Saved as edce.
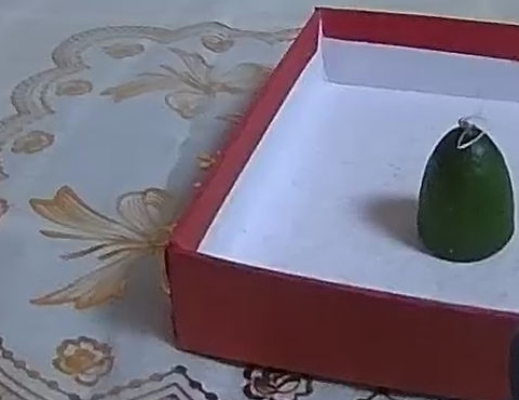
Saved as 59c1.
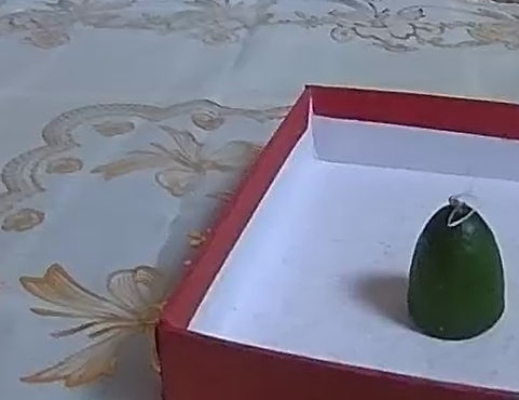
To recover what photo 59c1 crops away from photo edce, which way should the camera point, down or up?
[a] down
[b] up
[a] down
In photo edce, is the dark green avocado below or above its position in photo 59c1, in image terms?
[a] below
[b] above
[b] above
